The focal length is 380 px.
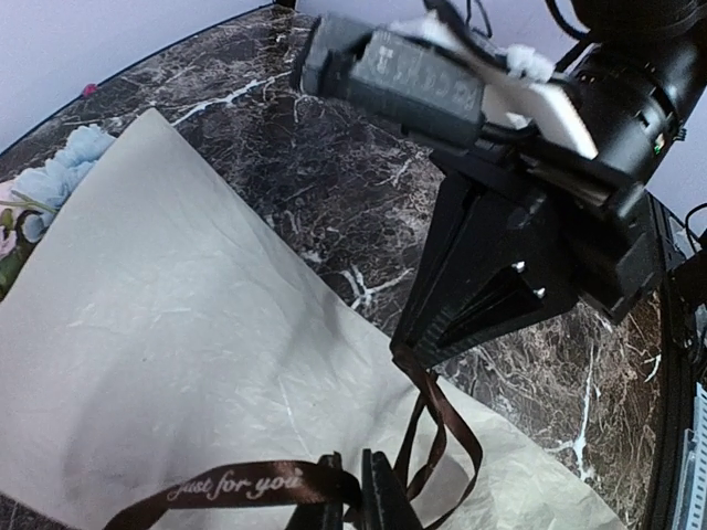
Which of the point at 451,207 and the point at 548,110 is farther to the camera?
the point at 451,207

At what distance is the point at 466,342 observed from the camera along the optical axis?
0.153m

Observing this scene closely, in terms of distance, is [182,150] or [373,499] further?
[182,150]

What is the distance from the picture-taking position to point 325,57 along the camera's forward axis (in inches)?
3.16

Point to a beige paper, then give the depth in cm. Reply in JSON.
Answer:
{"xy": [167, 330], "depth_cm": 16.6}

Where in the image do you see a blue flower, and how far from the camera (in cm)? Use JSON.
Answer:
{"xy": [60, 171], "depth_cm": 21.8}

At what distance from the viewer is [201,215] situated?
0.675 ft

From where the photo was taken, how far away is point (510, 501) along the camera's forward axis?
0.167m

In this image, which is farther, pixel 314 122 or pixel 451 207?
pixel 314 122

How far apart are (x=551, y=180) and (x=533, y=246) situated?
2.4 centimetres

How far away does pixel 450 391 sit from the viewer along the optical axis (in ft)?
0.746

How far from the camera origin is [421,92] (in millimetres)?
89

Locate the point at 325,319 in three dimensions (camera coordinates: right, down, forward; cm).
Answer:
(-1.1, 3.2, 22.9)

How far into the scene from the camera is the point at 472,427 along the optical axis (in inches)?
8.33

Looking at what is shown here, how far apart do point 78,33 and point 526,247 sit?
46.8 centimetres

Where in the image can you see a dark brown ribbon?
(232, 484)

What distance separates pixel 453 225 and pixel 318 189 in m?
0.195

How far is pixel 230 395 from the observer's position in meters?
0.169

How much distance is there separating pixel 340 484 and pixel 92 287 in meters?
0.151

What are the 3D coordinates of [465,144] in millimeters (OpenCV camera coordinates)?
(34, -35, 100)
